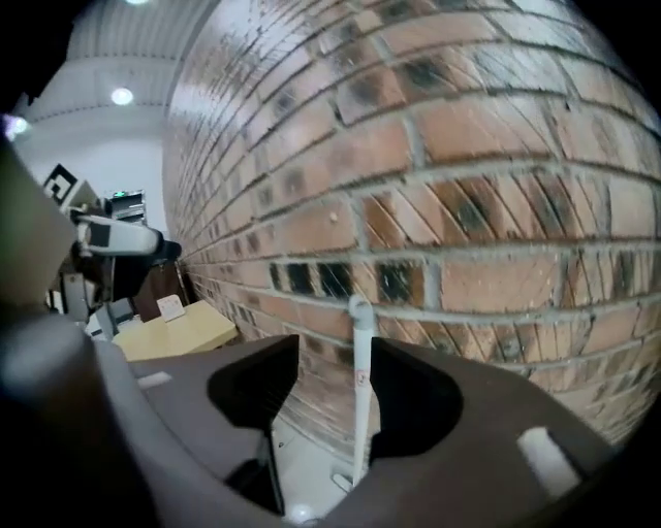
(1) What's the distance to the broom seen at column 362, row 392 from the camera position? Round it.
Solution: Around 16cm
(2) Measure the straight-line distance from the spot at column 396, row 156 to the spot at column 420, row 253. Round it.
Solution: Around 8cm
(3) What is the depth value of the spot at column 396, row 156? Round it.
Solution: Around 11cm
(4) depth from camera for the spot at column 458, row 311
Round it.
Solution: Around 11cm
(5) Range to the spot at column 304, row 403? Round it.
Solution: Around 37cm
